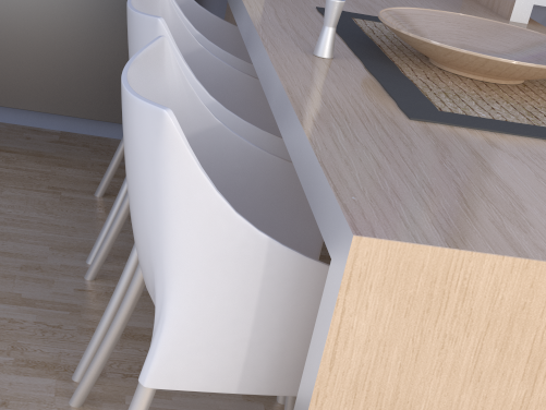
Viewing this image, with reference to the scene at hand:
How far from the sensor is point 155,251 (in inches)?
55.2

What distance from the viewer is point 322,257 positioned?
2.92 m

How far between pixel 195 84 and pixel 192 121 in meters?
0.14

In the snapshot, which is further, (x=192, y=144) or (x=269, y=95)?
(x=269, y=95)

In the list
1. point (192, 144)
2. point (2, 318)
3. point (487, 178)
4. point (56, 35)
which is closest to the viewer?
point (487, 178)

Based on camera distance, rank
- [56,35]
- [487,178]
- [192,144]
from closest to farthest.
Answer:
[487,178] < [192,144] < [56,35]

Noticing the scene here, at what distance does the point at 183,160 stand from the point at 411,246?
1.07ft

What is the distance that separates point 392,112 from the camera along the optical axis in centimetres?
178

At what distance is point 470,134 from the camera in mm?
1745

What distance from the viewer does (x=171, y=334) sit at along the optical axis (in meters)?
1.40

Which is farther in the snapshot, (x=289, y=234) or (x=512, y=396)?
(x=289, y=234)

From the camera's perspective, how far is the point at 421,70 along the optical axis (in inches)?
84.9

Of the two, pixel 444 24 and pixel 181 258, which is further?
pixel 444 24

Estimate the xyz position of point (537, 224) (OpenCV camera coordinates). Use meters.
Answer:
(0.37, 0.03, 1.37)

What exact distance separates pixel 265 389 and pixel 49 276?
115cm

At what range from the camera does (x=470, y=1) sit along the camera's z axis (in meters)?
3.32

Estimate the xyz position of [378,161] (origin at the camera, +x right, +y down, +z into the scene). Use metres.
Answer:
(0.16, -0.07, 1.50)

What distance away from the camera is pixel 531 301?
1267 millimetres

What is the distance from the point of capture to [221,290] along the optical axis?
1.38 metres

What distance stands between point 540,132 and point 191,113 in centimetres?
65

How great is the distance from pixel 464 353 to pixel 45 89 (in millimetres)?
2403

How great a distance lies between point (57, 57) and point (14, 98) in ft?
0.70

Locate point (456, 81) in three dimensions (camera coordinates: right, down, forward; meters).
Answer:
(0.39, -0.26, 2.12)
